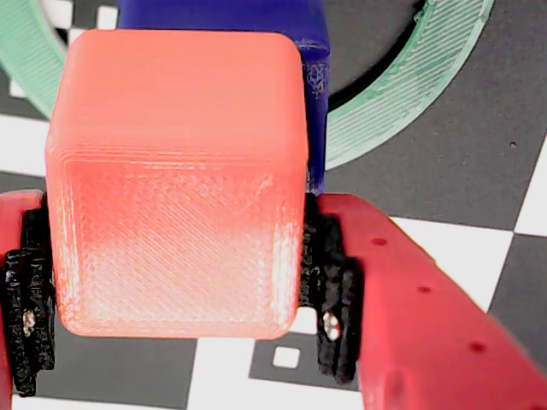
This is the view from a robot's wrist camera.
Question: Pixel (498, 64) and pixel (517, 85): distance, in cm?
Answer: 0.5 cm

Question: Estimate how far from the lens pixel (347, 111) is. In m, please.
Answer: The camera is 0.086 m from pixel (347, 111).

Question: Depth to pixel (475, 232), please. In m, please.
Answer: About 0.099 m from the camera.

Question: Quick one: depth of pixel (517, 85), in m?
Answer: That's 0.087 m.

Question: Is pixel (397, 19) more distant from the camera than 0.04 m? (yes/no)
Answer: yes

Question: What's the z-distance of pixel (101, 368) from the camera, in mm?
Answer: About 111 mm from the camera.

